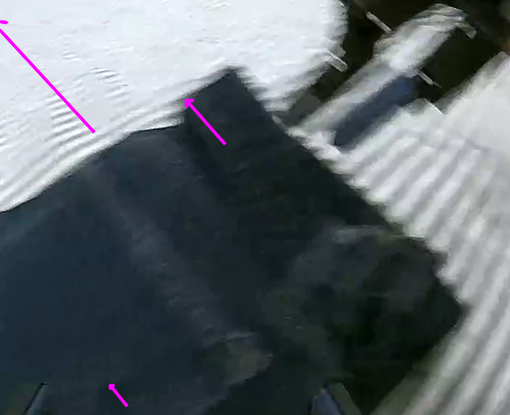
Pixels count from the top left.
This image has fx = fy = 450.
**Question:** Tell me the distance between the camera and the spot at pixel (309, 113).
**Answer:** 7.5in.

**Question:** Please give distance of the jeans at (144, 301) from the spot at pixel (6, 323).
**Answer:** 3.0in.

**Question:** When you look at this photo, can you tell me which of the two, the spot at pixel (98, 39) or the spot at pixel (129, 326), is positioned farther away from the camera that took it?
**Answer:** The spot at pixel (98, 39).

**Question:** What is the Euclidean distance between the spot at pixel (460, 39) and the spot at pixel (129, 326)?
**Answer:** 8.3in.

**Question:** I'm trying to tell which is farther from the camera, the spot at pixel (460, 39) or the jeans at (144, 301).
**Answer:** The jeans at (144, 301).

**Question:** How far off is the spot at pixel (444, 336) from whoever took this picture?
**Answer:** 8.3in.

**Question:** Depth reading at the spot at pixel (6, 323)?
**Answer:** 8.0in.

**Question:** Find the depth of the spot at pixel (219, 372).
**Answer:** 7.4in.

